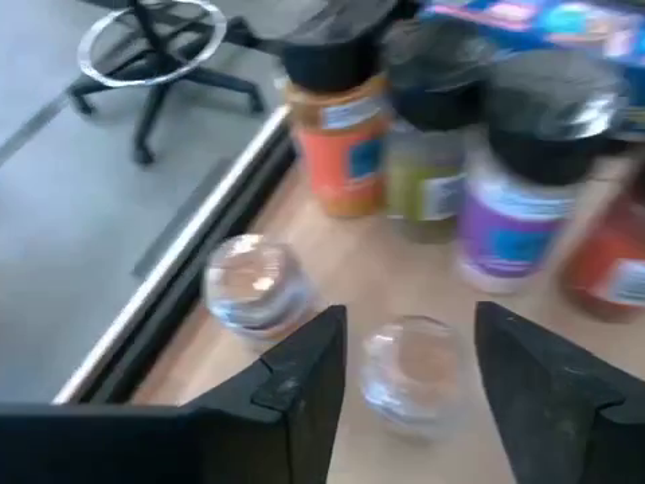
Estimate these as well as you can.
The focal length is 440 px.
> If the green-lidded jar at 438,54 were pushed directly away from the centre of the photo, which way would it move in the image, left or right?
right
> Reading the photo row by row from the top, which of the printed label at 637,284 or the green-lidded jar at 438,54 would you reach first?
the green-lidded jar
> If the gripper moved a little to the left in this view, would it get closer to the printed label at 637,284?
no
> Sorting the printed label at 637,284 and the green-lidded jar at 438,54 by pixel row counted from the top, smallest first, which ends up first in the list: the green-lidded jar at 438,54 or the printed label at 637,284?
the green-lidded jar
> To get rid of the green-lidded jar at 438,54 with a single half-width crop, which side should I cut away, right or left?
right
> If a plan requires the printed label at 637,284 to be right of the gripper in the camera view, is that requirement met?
yes
